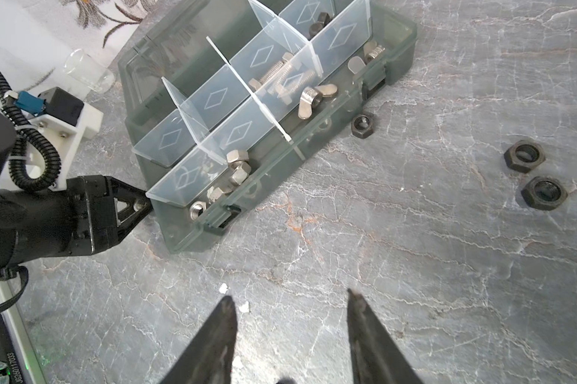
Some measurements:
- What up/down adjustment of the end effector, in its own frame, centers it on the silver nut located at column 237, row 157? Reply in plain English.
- The TCP, moving up or down in the gripper's frame to center on the silver nut located at column 237, row 157, needs to go 1.1 inches down.
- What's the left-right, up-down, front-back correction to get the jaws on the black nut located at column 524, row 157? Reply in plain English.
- To bring the fingertips to the black nut located at column 524, row 157, the gripper must move 7.4 inches to the right, 0.1 inches up and 4.7 inches forward.
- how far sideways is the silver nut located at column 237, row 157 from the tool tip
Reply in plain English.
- The sideways correction needed to align the end effector with the silver nut located at column 237, row 157 is 2.1 inches to the left.
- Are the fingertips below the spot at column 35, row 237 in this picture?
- Yes.
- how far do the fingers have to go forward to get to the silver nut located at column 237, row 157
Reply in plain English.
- In the pointing direction, the distance still to close between the jaws and the silver nut located at column 237, row 157 is 7.3 inches.
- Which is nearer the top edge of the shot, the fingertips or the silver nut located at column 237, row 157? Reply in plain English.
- The silver nut located at column 237, row 157 is nearer the top of the shot than the fingertips.
